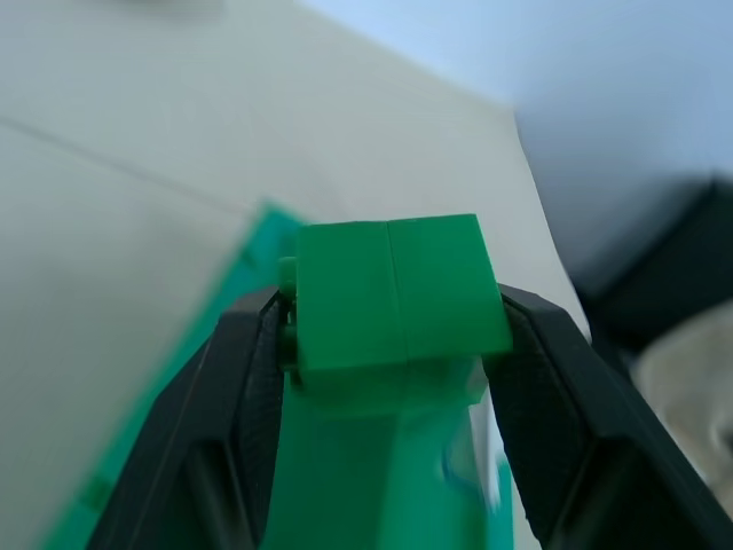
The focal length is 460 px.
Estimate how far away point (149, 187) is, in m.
0.263
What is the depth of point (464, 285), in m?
0.088
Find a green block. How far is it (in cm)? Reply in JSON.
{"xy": [352, 355], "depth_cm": 8.1}
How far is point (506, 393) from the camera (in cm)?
8.3
